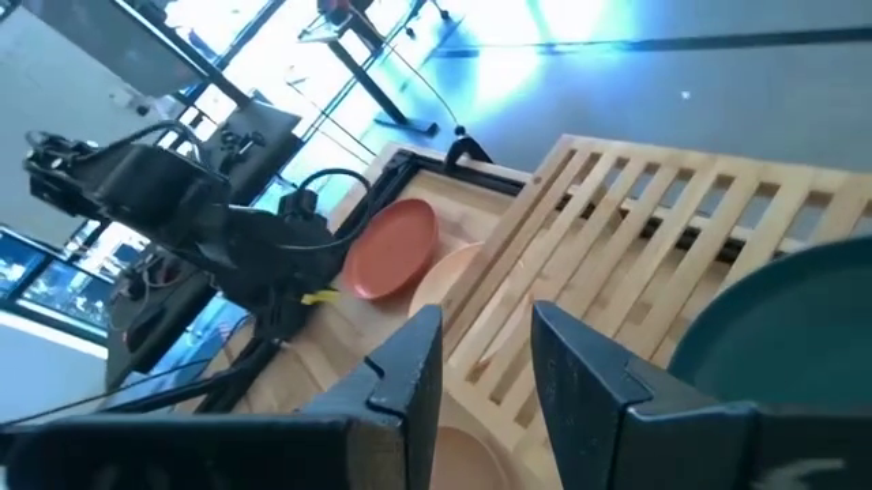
gap fingertips the teal plate at (784, 327): 18.3 centimeters
